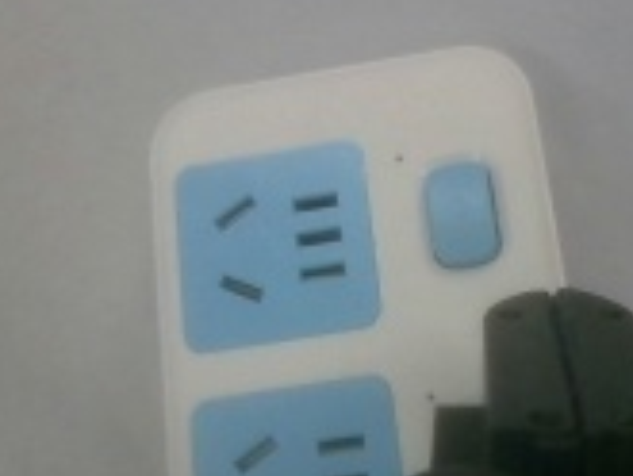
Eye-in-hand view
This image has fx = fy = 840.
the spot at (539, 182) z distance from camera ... 139 millimeters.
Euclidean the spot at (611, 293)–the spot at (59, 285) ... 115 millimeters.
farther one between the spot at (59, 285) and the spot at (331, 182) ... The spot at (59, 285).
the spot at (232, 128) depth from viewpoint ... 156 millimeters.
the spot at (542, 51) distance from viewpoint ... 176 millimeters.
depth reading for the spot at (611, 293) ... 158 millimeters.
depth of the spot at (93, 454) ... 176 millimeters.
